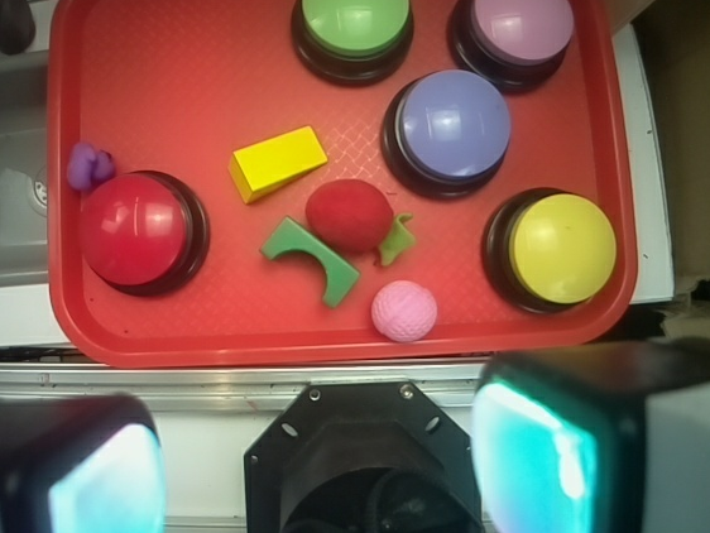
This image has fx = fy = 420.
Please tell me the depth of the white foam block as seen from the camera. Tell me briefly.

I can't answer that: there isn't a white foam block in the photo.

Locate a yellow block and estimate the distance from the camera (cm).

278,163, 27.7 cm

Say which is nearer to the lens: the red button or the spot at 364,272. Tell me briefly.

The red button is closer to the camera.

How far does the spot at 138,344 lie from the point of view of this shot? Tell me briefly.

I'd estimate 26.9 cm.

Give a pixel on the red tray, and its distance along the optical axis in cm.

166,75, 28.7 cm

